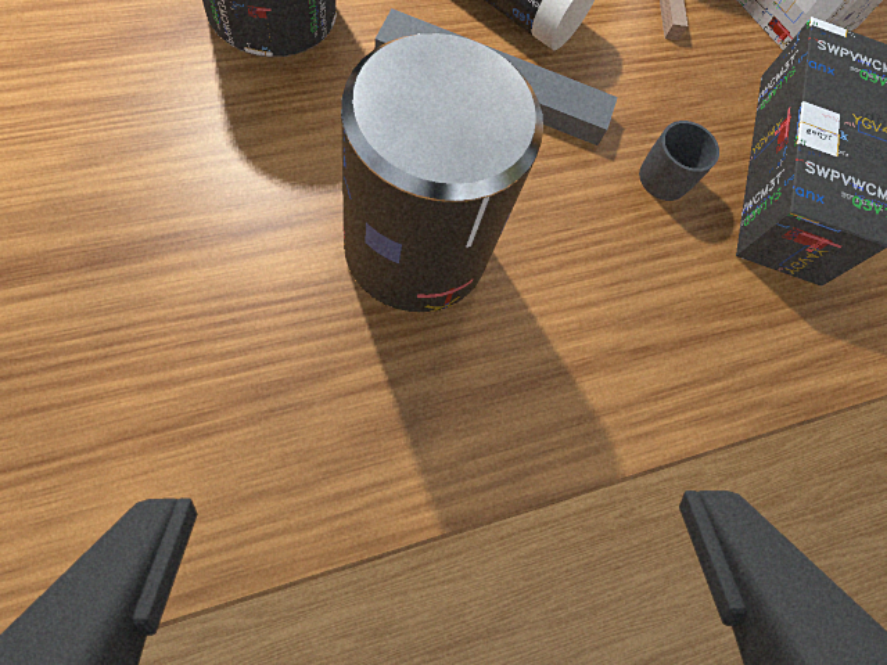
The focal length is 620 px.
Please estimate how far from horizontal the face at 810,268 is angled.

90°

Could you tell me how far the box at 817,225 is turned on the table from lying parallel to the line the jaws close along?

72°

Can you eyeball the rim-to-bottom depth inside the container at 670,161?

3 centimetres

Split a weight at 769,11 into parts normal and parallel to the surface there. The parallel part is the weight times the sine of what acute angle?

90°

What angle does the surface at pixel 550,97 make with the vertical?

90°

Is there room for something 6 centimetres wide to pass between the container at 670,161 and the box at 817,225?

no

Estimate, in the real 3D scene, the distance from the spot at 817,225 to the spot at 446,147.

21 centimetres

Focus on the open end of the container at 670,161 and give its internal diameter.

3 centimetres

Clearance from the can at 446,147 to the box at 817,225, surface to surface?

14 centimetres

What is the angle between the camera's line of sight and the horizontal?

68°

